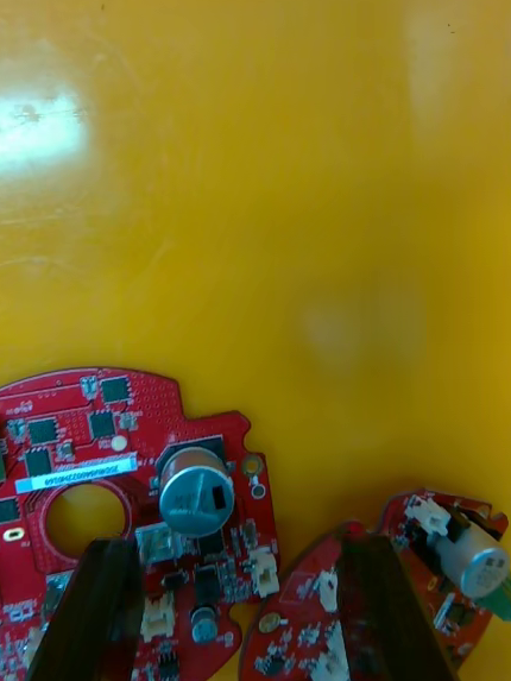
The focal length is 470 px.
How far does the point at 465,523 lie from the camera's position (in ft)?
0.42

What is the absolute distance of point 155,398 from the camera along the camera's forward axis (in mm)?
113

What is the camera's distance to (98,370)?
0.361 ft

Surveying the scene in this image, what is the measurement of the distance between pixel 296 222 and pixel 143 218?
0.04 metres

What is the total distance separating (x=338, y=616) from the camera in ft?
0.42

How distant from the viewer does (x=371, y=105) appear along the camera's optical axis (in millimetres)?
112

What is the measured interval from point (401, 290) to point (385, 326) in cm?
1.0

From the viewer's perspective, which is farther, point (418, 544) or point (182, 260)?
point (418, 544)

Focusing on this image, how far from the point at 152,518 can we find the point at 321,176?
94 millimetres

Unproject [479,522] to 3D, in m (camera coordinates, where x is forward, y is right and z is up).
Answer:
(0.137, 0.065, -0.053)

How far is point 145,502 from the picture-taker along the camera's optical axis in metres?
0.12

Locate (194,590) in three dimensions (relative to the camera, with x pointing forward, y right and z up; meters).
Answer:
(0.121, -0.016, -0.065)

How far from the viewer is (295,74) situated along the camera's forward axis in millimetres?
106

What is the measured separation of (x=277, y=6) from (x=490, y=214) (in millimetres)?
75

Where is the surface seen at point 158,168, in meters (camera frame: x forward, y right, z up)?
(0.104, -0.022, 0.039)

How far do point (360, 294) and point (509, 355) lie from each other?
5.1cm

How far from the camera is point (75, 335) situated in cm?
10.9

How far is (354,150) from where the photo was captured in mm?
113

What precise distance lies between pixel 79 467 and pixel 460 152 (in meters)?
0.12

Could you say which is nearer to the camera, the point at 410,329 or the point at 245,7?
the point at 245,7

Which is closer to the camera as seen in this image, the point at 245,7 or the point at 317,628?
the point at 245,7
